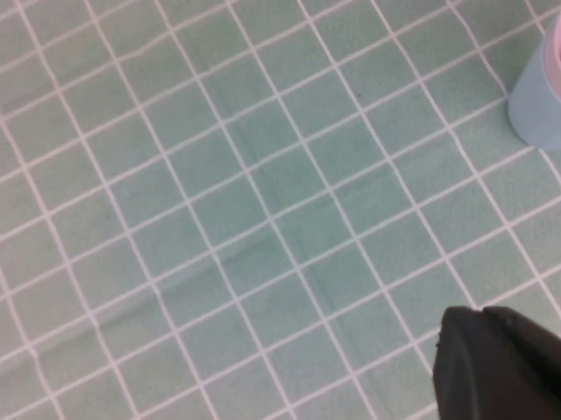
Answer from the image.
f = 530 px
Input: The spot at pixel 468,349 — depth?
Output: Around 9.3 cm.
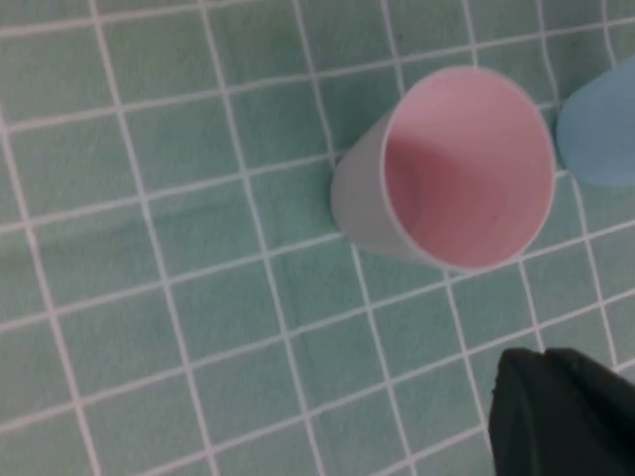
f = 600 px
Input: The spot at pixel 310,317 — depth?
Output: Around 32.8 cm.
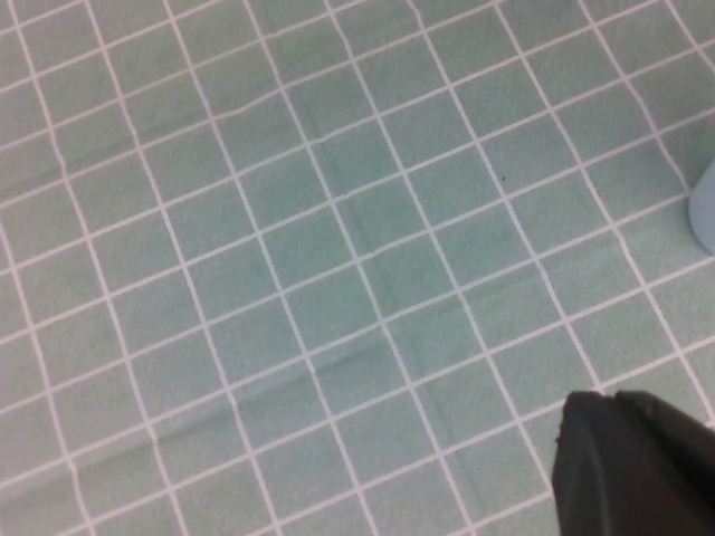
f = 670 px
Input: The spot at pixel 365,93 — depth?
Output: Around 44.0 cm.
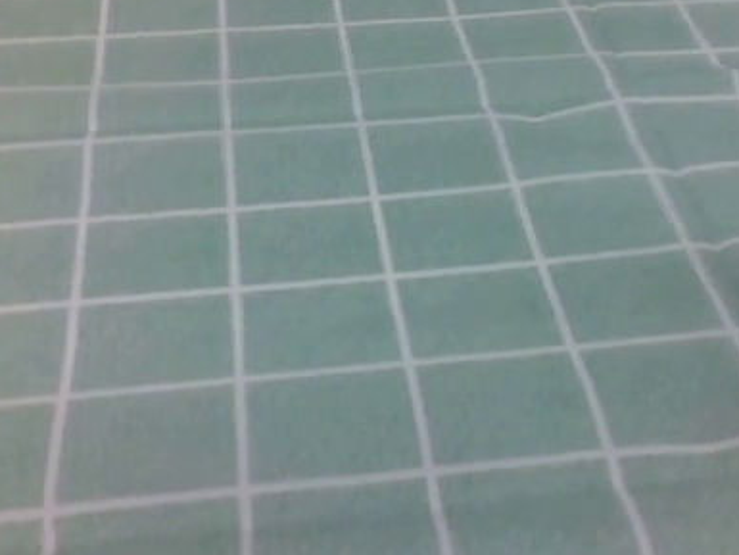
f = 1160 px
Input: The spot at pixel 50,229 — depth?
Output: Around 37.5 cm.
